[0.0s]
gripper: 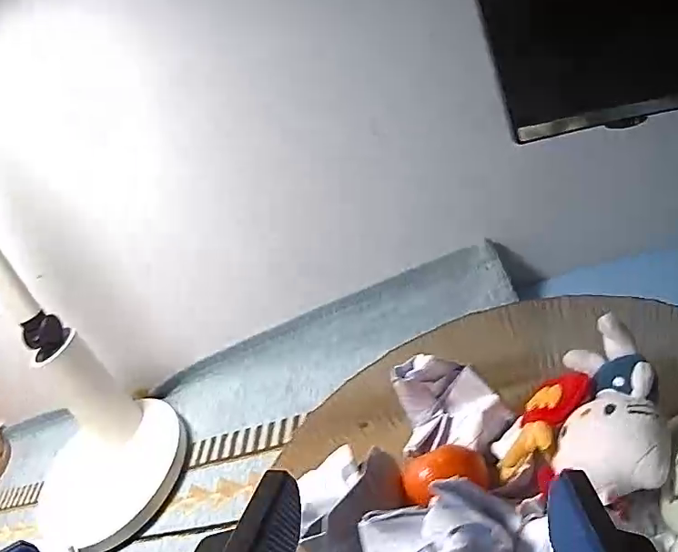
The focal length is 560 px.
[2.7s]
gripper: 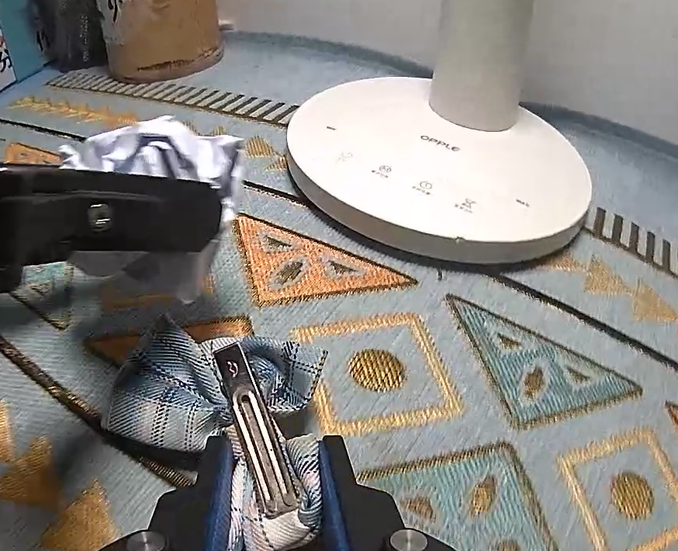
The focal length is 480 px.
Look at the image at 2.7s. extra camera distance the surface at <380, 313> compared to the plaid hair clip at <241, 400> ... 1.8in.
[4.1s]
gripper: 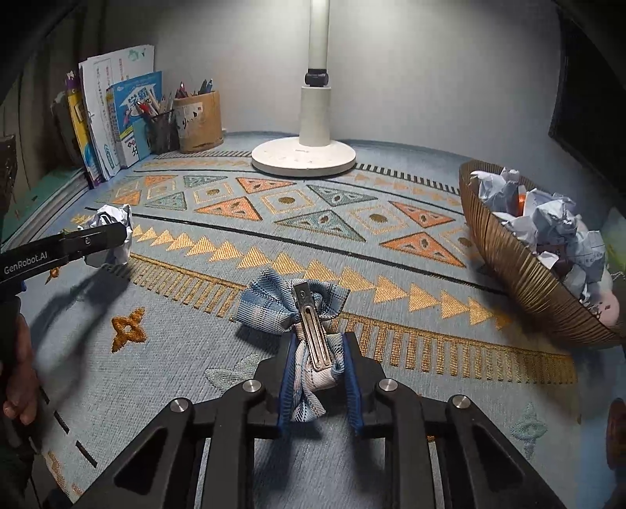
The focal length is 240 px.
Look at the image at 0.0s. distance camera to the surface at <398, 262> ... 17.1in.
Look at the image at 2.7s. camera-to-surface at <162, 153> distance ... 4.7in.
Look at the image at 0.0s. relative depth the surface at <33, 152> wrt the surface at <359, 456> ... 4.2in.
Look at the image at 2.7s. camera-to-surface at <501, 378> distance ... 6.2in.
